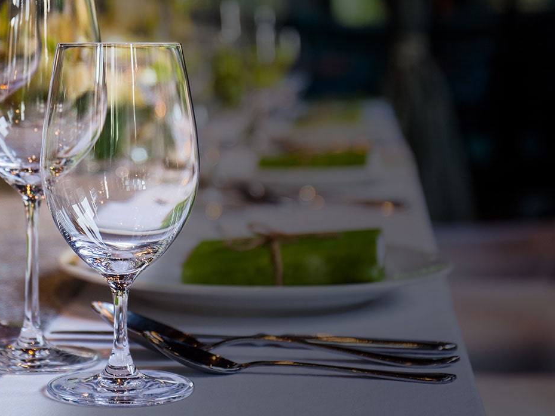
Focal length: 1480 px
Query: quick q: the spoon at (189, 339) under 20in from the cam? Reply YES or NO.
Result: NO
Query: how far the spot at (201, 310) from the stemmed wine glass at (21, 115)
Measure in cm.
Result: ~17.9cm
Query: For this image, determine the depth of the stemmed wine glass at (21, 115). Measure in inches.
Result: ~32.9in
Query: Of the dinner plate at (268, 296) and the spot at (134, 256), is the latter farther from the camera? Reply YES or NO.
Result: NO
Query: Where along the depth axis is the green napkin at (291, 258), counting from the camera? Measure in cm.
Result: ~93.9cm
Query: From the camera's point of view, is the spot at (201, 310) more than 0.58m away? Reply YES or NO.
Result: YES
